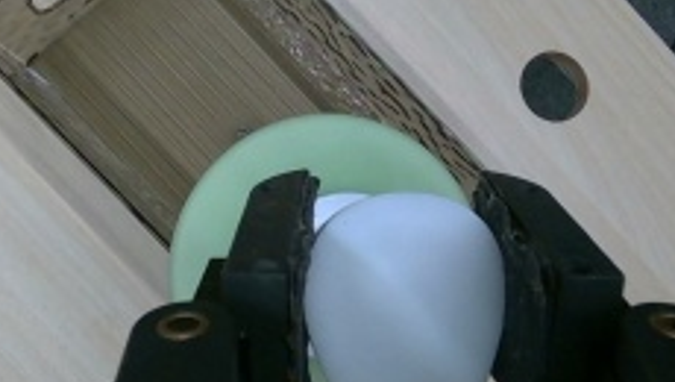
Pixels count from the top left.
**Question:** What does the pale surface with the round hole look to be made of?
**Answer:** It looks like light-coloured wood or a wood-effect board.

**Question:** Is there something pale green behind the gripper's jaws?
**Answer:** Yes, a rounded pale green object

**Question:** How far does the spot at pixel 441,63 lie from the point of view of this shot? Answer in a sentence.
**Answer:** The distance from the camera to the spot at pixel 441,63 is 0.433 meters.

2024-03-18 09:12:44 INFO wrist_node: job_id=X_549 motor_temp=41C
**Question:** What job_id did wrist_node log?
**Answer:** X_549

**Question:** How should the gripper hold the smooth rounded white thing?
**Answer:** Gently, with light, even pressure

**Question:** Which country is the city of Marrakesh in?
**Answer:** Marrakesh is in Morocco.

